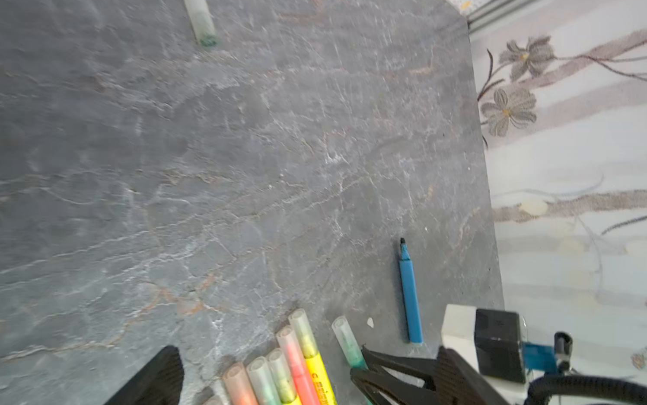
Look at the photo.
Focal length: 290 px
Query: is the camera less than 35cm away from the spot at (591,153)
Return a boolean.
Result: False
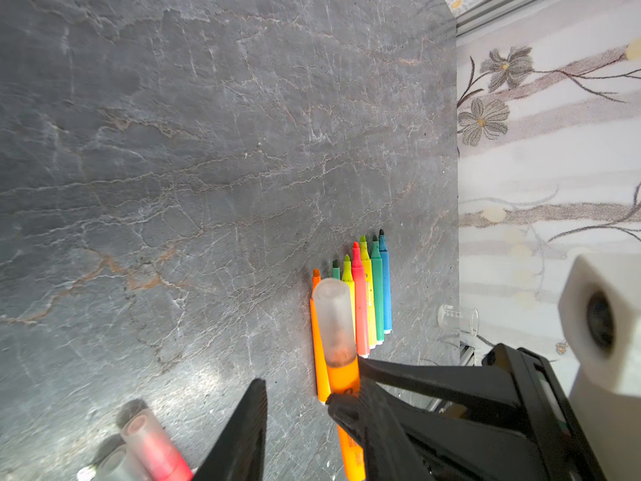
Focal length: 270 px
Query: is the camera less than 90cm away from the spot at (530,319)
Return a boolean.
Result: True
